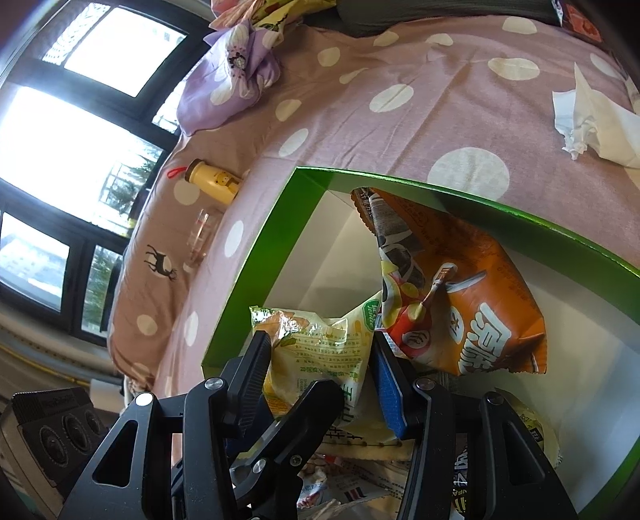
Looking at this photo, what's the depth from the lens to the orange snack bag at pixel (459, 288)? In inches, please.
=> 3.4 inches
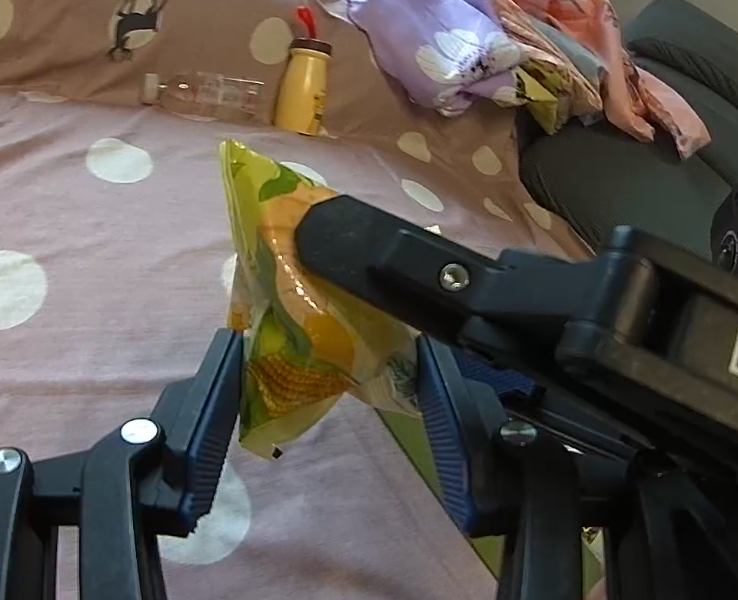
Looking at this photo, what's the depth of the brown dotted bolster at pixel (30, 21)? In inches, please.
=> 15.2 inches
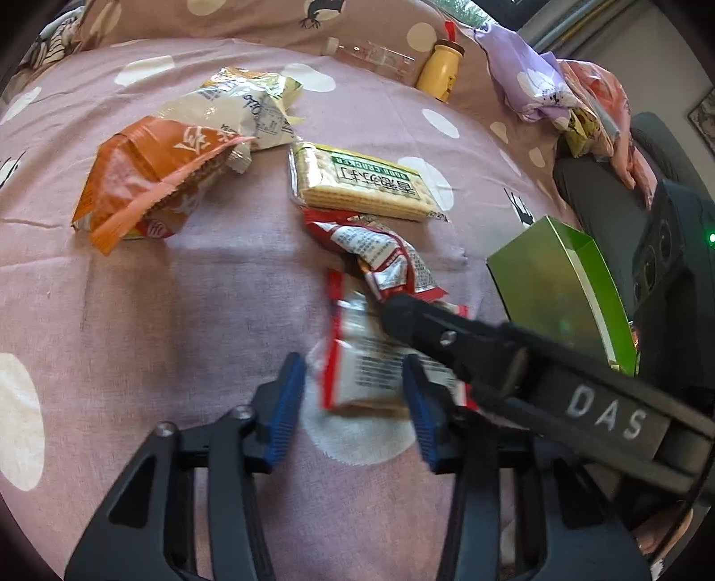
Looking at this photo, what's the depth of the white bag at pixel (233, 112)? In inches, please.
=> 4.8 inches
